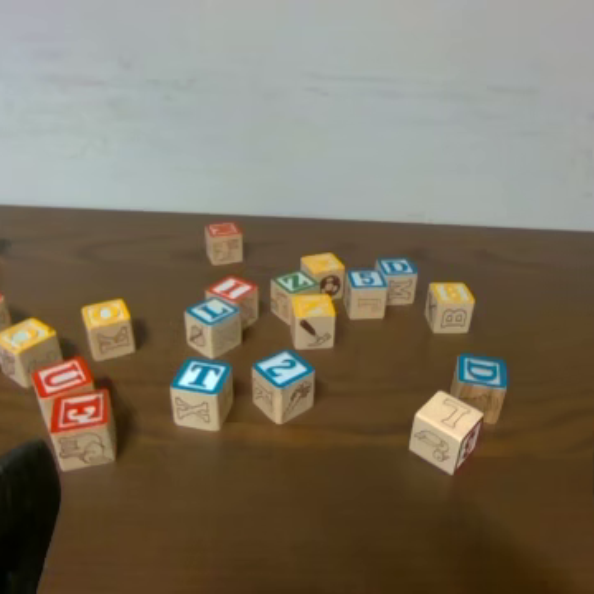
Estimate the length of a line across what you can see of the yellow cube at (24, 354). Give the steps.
Physical size ≈ 4.2 cm
Opposite edges: (1, 365), (58, 340)
Size in the image = √((58 − 1)² + (365 − 340)²) = 62 px
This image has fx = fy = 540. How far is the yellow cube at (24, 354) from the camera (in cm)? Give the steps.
Distance = focal length × physical size ÷ size in the image = 540 × 4.2 ÷ 62 = 36.6 cm
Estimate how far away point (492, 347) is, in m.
0.424
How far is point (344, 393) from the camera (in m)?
0.367
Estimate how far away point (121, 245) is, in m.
0.545
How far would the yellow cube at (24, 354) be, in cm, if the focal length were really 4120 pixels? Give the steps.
Distance = focal length × physical size ÷ size in the image = 4120 × 4.2 ÷ 62 = 279.1 cm
